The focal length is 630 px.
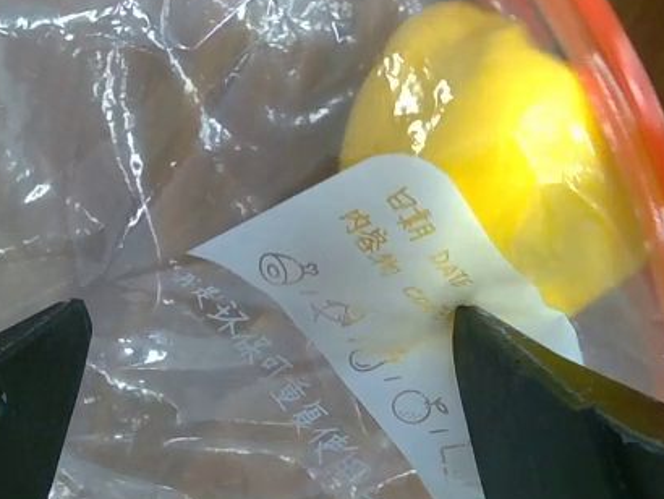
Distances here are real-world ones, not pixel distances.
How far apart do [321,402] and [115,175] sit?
0.302 ft

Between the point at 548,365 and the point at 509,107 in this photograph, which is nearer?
the point at 548,365

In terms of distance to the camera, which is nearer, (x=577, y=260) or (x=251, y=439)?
(x=577, y=260)

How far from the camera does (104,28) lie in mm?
162

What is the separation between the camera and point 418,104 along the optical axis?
0.149m

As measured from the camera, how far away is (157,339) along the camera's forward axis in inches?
7.52

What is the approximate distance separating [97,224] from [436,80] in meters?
0.102

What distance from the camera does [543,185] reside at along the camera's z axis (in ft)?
0.469

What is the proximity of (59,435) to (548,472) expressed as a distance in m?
0.096

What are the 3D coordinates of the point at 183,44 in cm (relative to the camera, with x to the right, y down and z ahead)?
(-4.1, -5.6, 16.8)

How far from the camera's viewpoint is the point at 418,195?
0.131 metres

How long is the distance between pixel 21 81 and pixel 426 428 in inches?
5.50

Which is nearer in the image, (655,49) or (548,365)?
(548,365)

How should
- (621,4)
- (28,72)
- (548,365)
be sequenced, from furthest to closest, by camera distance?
1. (621,4)
2. (28,72)
3. (548,365)

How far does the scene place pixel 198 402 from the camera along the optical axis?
19.9 cm

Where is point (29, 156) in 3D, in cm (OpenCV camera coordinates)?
(-8.3, -2.6, 16.9)

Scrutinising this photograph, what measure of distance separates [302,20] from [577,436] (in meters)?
0.130

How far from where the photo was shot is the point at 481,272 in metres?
0.141

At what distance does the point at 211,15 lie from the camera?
167 millimetres

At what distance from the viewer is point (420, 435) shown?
164 millimetres

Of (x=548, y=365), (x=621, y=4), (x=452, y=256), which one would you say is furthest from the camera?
(x=621, y=4)

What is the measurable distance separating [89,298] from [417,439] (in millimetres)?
101

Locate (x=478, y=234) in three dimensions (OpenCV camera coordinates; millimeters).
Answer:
(31, -3, 135)
